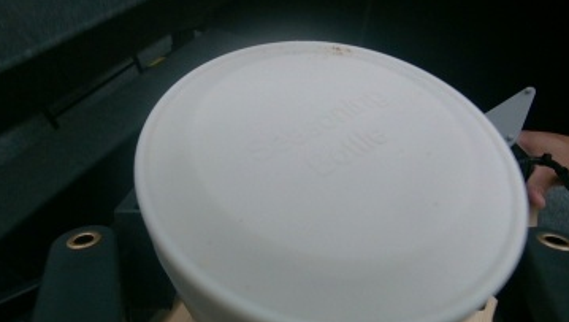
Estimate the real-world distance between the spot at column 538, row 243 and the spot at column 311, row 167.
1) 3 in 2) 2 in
2)
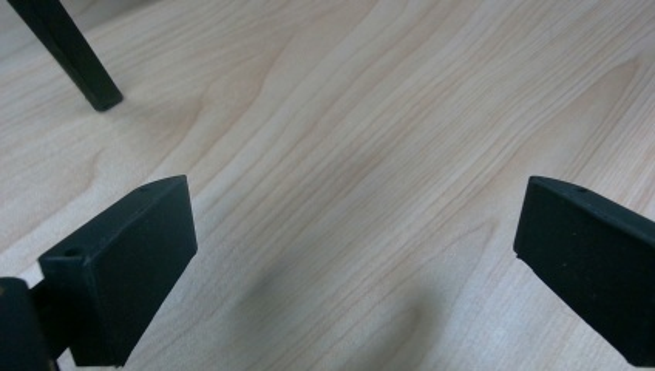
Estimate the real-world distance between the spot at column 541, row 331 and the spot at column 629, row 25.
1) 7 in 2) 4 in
1)
